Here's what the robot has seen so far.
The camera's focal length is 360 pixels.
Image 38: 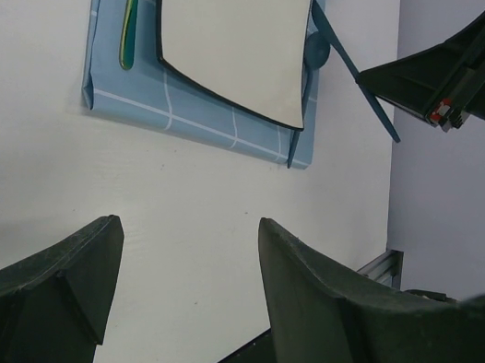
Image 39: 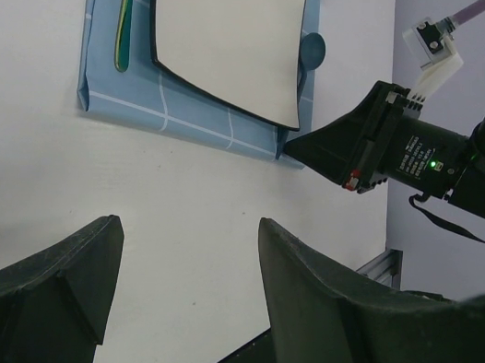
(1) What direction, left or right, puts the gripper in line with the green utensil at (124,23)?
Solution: Pretty sure it's left.
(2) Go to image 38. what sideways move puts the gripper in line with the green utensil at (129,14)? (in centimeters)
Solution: It's 4.6 centimetres to the left.
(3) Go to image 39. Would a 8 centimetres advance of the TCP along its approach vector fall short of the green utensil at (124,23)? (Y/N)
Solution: Y
